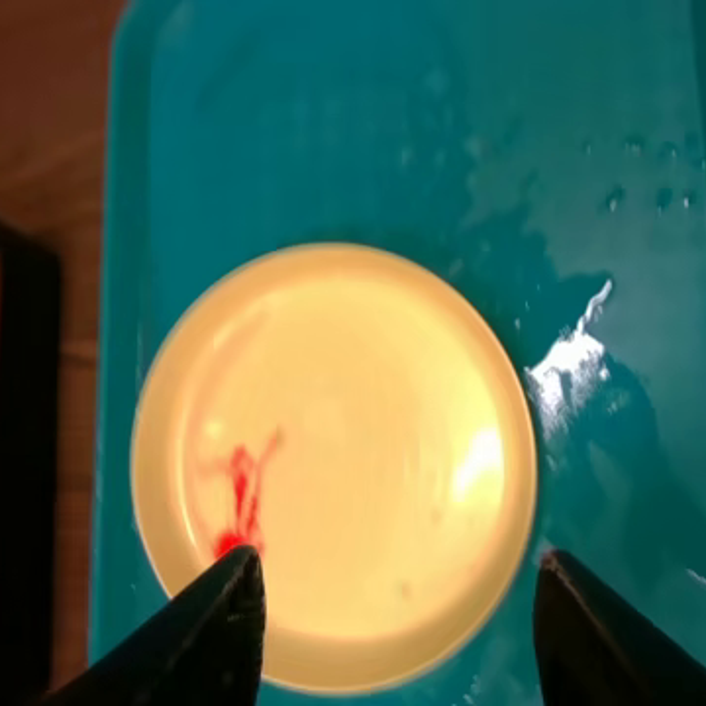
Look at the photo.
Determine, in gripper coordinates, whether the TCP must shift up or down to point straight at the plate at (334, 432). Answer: For pointing at the plate at (334, 432), the required vertical shift in the gripper frame is down.
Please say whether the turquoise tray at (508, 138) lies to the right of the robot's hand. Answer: yes
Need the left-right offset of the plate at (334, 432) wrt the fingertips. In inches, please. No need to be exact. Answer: Roughly 1 inch to the left for the plate at (334, 432).
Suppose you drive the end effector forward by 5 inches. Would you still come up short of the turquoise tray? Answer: yes
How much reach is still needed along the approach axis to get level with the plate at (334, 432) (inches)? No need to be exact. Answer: 7 inches or so.
